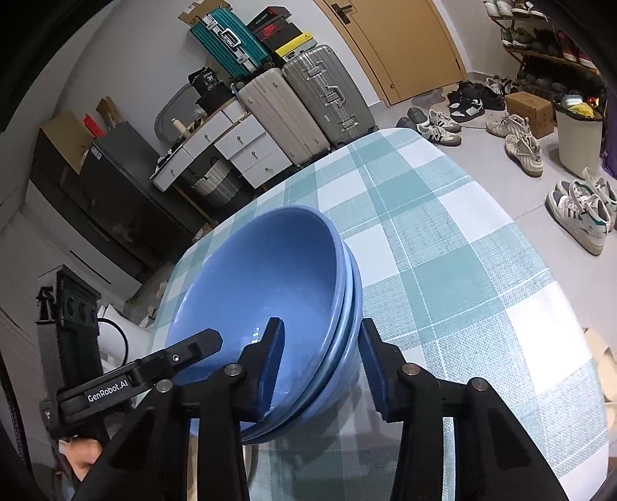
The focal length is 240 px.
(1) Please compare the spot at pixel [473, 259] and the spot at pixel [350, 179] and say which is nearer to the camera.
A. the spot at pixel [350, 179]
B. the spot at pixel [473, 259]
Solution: B.
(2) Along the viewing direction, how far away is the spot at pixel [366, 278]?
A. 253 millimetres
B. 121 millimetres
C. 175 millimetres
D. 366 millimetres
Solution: A.
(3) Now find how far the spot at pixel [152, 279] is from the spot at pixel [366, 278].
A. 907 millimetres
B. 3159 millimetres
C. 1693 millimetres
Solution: B.
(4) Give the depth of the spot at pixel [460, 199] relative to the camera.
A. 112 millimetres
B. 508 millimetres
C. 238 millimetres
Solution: C.
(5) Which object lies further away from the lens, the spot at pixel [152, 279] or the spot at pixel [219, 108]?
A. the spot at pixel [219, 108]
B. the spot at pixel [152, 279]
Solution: B.
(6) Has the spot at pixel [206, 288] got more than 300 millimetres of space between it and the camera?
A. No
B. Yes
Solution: A.
